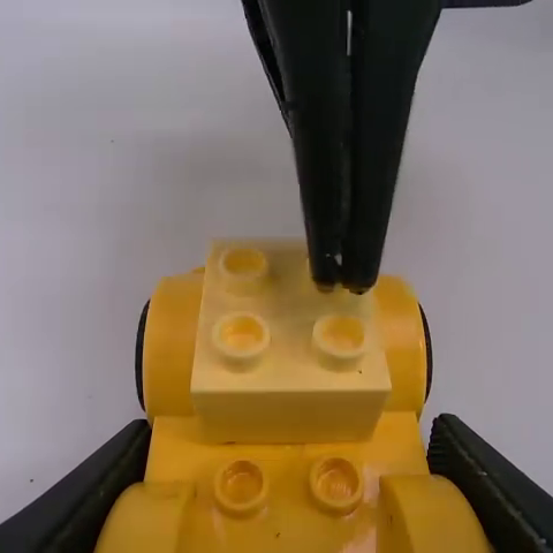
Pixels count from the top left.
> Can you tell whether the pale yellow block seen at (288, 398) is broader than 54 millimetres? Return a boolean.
False
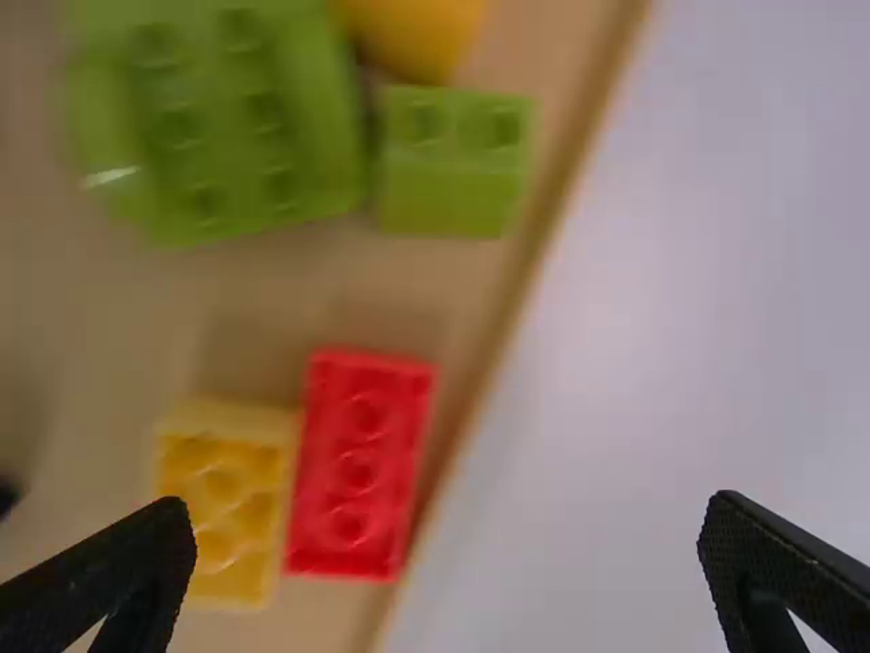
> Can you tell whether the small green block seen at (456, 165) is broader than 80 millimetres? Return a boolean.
False
